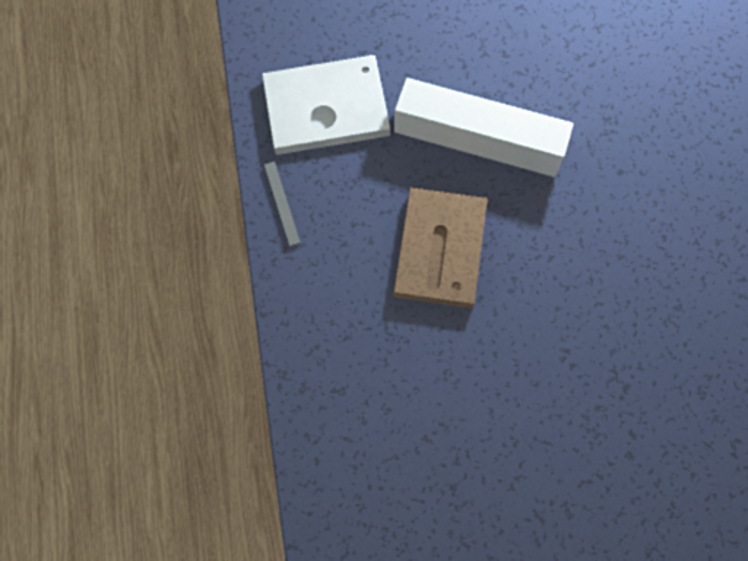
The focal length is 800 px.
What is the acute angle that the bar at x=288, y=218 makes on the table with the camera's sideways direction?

about 72 degrees

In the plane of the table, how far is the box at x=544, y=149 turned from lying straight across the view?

about 18 degrees

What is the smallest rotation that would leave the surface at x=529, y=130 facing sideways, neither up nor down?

about 90 degrees

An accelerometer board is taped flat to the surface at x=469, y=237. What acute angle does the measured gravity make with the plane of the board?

about 90 degrees

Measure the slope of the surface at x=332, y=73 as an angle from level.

about 0 degrees

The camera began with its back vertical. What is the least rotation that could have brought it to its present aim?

about 72 degrees

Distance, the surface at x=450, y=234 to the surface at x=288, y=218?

about 136mm

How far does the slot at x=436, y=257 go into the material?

about 5mm

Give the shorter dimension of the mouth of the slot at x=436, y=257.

about 11mm

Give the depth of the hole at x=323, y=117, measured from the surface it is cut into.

about 10mm

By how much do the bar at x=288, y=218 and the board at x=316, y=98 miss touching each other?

about 9mm

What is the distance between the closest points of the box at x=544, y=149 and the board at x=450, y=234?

about 42mm

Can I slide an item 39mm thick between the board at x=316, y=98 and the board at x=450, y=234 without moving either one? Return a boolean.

true

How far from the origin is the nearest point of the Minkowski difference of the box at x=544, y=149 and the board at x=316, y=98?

about 4mm

